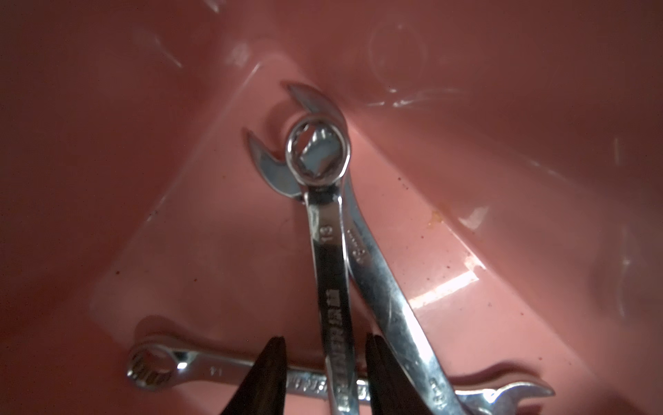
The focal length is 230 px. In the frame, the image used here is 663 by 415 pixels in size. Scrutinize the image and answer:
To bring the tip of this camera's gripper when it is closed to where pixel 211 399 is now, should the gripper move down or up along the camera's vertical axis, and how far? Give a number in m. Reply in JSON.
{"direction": "down", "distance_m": 0.026}

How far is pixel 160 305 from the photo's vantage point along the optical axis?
0.10m

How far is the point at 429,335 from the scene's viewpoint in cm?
9.4

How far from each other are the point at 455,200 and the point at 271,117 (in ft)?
0.24

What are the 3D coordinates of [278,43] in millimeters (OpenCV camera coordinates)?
(-16, -53, 77)

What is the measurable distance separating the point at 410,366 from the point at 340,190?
6.9cm

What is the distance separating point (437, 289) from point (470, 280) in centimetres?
1.3

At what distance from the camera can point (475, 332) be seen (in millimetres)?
93

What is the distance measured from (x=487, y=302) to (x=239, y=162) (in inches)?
4.24

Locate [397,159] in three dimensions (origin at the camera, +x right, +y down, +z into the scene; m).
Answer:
(0.025, -0.019, 0.084)

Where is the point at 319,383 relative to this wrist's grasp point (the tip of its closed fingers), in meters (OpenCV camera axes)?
(-0.003, 0.014, 0.000)

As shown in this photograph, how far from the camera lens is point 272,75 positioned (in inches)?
3.14

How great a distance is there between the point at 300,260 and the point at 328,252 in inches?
0.49

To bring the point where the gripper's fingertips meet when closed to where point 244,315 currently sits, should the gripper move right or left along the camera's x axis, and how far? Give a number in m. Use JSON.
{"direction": "left", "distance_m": 0.034}

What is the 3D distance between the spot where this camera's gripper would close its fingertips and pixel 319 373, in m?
0.01

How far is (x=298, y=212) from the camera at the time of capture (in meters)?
0.09

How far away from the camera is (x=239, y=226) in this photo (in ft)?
0.29

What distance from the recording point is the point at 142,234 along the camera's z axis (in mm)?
93

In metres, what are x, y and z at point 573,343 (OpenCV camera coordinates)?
(0.100, 0.048, 0.094)

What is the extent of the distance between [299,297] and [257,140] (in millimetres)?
58

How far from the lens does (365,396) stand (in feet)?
0.31

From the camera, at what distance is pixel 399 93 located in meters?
0.08
